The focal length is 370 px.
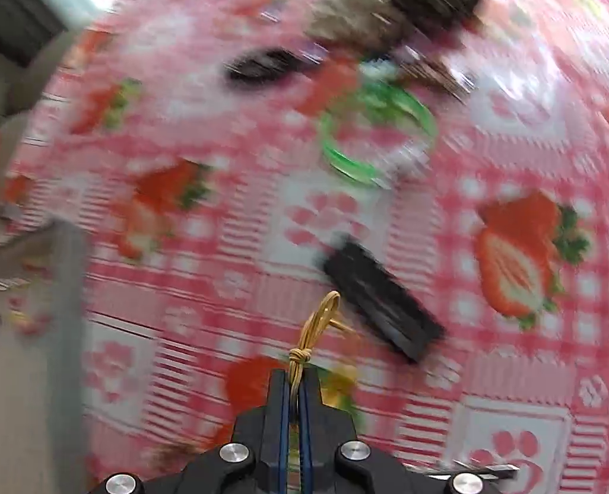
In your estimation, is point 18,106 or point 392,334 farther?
point 18,106

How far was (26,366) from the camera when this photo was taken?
0.23 metres

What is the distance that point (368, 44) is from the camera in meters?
0.28

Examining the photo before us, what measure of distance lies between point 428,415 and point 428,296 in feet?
0.21

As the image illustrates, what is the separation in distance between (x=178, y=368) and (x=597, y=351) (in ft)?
0.84

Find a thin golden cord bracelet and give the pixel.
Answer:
[320, 320]

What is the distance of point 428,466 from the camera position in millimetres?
158

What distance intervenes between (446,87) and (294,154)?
0.13 meters

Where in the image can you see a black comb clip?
(386,302)

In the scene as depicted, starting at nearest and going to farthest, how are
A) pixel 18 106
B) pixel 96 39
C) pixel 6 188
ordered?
pixel 6 188 → pixel 96 39 → pixel 18 106

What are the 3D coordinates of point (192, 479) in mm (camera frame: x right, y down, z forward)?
(-23, 48, 62)

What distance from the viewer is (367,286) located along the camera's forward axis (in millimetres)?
197

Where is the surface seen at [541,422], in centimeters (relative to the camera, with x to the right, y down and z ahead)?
(13.1, 9.1, 15.1)

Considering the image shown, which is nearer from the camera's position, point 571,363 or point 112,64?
point 571,363

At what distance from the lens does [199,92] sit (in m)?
0.30

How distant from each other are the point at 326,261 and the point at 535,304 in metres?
0.13

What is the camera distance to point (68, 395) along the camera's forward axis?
0.20 m

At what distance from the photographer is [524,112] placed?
22.7 cm

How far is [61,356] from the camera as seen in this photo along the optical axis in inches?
8.00
